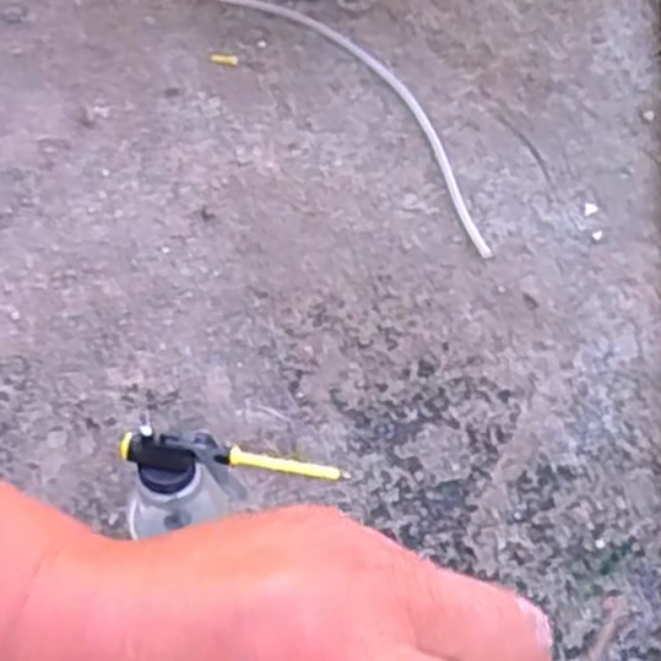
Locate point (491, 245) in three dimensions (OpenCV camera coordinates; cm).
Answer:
(15.5, -8.2, 94.1)

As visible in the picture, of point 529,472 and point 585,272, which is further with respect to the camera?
point 585,272

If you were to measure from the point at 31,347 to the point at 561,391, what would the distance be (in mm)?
498

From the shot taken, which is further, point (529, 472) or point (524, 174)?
point (524, 174)

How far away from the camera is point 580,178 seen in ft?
3.192

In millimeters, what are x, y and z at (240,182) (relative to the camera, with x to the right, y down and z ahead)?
(-93, -155, 1014)

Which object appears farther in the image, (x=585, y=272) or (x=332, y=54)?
(x=332, y=54)

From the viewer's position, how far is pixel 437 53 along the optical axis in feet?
3.535

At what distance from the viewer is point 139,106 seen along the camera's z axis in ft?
3.592

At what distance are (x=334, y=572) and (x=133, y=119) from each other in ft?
3.065

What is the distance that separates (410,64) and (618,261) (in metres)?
0.333

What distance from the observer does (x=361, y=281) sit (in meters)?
0.931

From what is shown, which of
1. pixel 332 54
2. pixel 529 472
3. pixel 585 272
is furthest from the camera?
pixel 332 54

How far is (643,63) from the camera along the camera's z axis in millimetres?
1038

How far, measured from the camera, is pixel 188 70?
1.115m

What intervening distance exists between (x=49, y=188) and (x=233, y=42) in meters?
0.271

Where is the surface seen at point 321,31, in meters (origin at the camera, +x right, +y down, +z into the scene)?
(-0.010, -0.342, 1.111)

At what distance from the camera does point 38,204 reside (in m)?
1.036

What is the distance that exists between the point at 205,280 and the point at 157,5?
1.401ft

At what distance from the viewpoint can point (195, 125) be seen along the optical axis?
1.065m

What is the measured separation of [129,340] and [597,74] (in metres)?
0.562

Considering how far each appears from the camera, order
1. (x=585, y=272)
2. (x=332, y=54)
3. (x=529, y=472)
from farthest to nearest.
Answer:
(x=332, y=54) → (x=585, y=272) → (x=529, y=472)

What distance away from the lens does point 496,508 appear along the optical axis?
81.3cm
